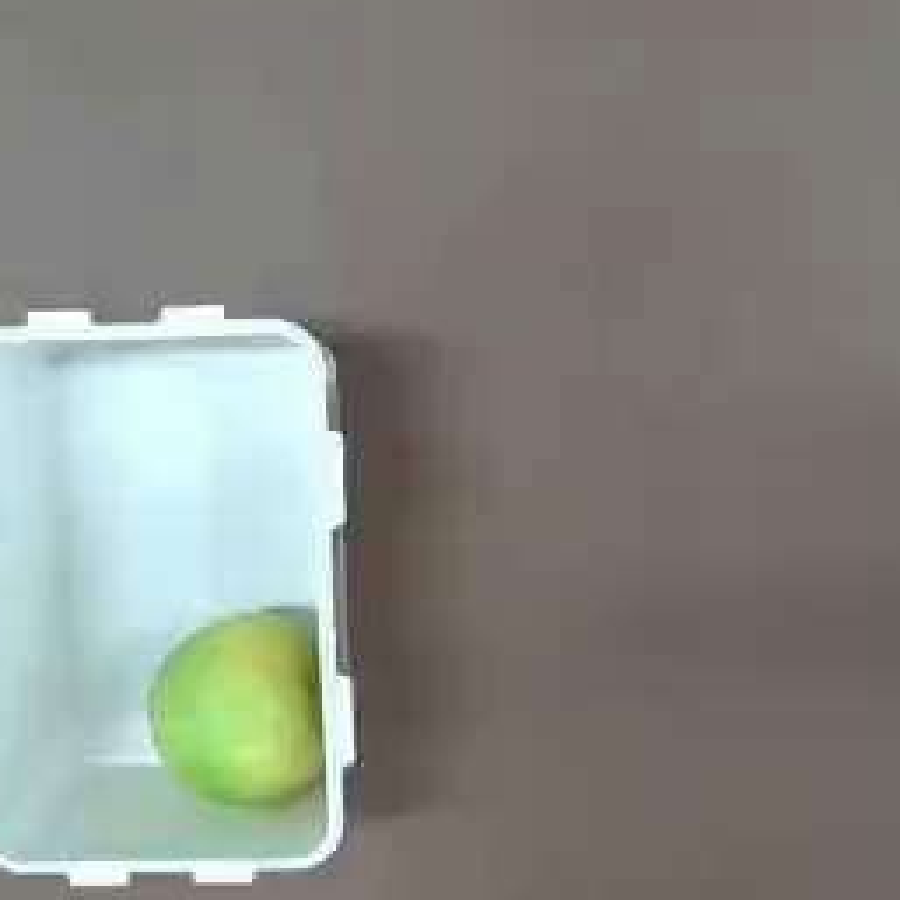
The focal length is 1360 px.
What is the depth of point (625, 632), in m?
0.632
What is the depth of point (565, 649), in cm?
63.3
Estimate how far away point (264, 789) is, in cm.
57.7
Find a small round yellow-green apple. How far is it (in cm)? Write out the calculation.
Pixel: (239, 681)
Opposite edges: (228, 616), (239, 805)
Span in pixels = sqrt((239 - 228)**2 + (805 - 616)**2) = 189 px
Physical span ~ 8.1 cm
Depth = focal length * physical span / span in pixels = 1360 * 8.1 / 189 = 58.3 cm
